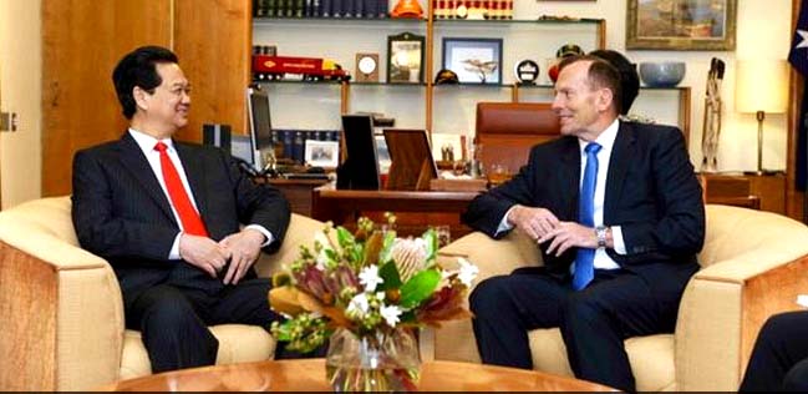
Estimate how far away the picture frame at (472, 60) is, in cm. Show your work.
Endpoints: (441, 60), (502, 60)
Physical size ≈ 38.6 cm
Size in pixels = 502 - 441 = 61 px
Focal length ≈ 1160 px
Distance from the camera = focal length * physical size / size in pixels = 1160 * 38.6 / 61 = 734.0 cm
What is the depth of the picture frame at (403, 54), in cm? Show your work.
Endpoints: (405, 32), (405, 83)
Physical size ≈ 32.4 cm
Size in pixels = 83 - 32 = 51 px
Distance from the camera = focal length * physical size / size in pixels = 1160 * 32.4 / 51 = 736.9 cm
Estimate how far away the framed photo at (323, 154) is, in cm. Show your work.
Endpoints: (304, 154), (339, 154)
Physical size ≈ 22.0 cm
Size in pixels = 339 - 304 = 35 px
Distance from the camera = focal length * physical size / size in pixels = 1160 * 22.0 / 35 = 729.1 cm
